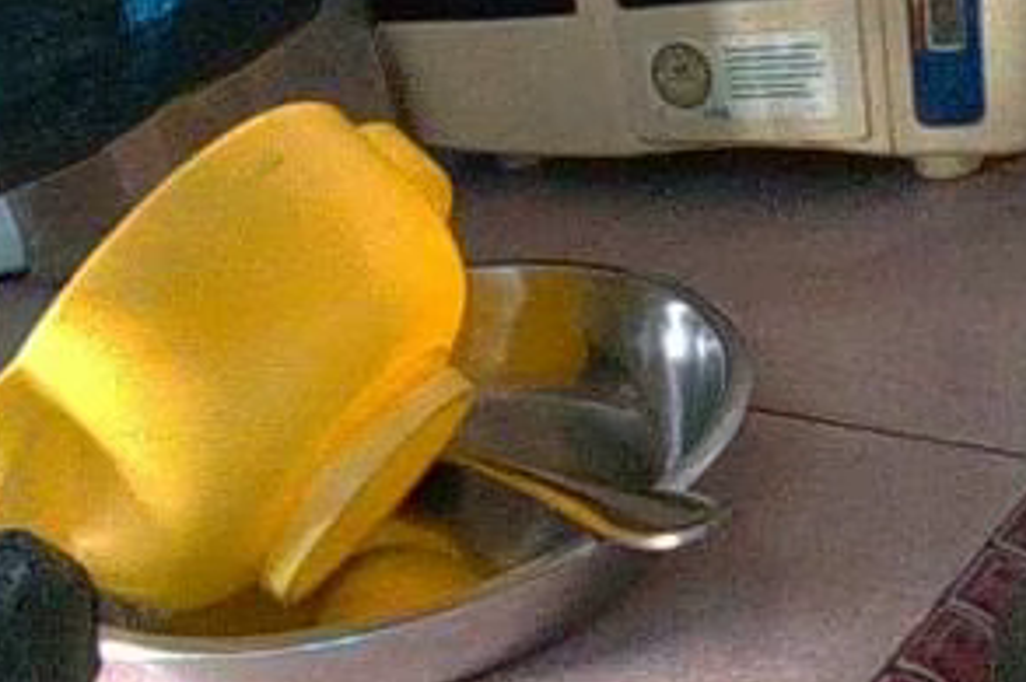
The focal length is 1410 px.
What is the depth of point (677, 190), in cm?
44.2
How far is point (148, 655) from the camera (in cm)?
25.6
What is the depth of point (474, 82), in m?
0.452
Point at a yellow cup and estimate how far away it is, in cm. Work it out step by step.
Location: (211, 358)
Edges: (70, 277), (377, 538)
Span in pixels = √((377 − 70)² + (538 − 277)²) = 403 px
Actual span ≈ 7.4 cm
Distance from the camera = focal length × actual span ÷ span in pixels = 1410 × 7.4 ÷ 403 = 25.9 cm
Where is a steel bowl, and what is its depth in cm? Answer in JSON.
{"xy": [635, 389], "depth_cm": 32.2}
